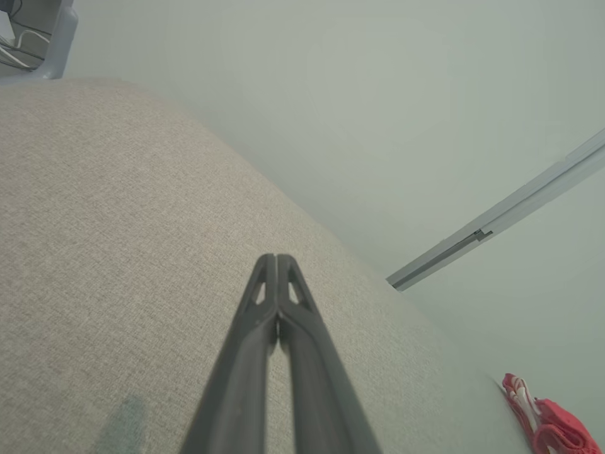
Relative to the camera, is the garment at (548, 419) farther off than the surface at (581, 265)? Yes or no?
No
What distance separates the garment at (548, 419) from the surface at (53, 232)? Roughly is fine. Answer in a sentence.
The estimated distance from the surface at (53, 232) to the garment at (548, 419) is 66 centimetres.
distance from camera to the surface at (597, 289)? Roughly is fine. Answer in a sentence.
The surface at (597, 289) has a depth from the camera of 74 centimetres.
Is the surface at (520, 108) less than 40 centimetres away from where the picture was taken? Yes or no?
No
